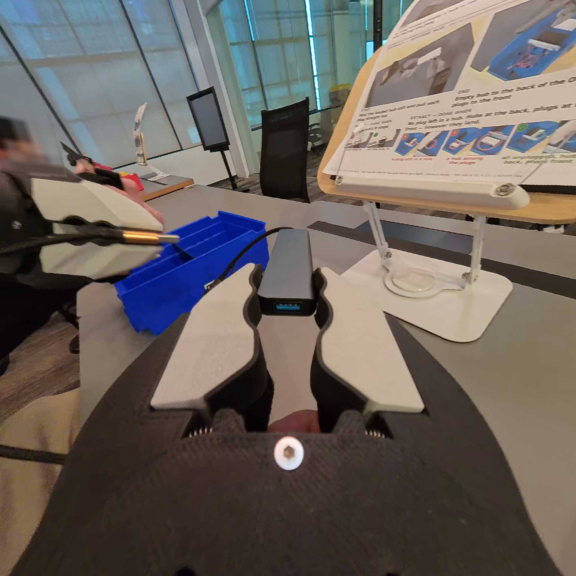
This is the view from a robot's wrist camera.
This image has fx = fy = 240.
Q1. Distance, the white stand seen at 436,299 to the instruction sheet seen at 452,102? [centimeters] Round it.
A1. About 25cm

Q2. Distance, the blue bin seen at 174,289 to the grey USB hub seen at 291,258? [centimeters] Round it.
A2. About 33cm

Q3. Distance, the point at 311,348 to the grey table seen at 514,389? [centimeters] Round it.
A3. About 22cm

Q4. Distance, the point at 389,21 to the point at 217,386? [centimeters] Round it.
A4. About 659cm

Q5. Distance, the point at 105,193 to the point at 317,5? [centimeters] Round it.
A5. About 745cm

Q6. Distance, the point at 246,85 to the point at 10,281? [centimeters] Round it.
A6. About 595cm

